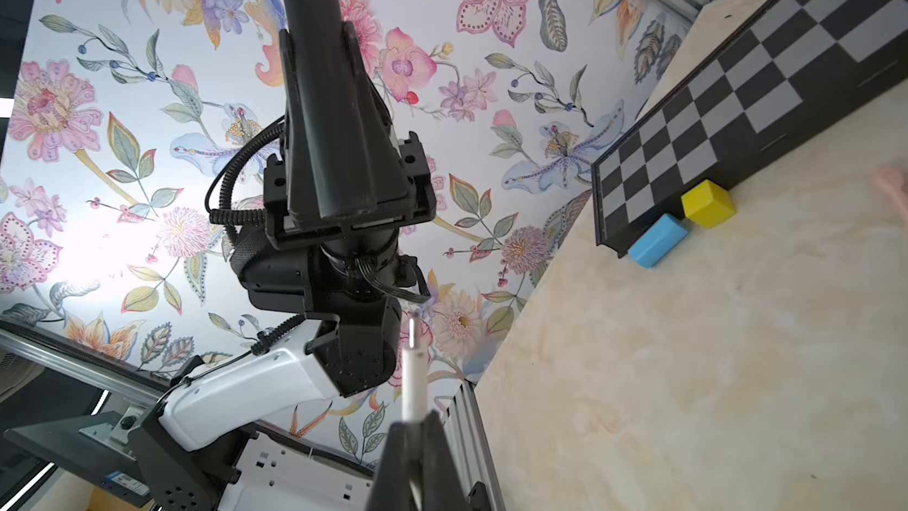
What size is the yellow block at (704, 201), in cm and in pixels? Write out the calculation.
Physical size ≈ 4.1 cm
Endpoints: (695, 187), (719, 223)
Size in the image = √((719 − 695)² + (223 − 187)²) = 43 px
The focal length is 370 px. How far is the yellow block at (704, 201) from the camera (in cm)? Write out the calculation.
Depth = focal length × physical size ÷ size in the image = 370 × 4.1 ÷ 43 = 35.3 cm
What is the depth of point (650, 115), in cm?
48.7
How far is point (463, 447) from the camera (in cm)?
64.8
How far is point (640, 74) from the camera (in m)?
0.625
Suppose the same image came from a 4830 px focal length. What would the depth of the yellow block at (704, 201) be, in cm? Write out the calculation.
Depth = focal length × physical size ÷ size in the image = 4830 × 4.1 ÷ 43 = 460.5 cm
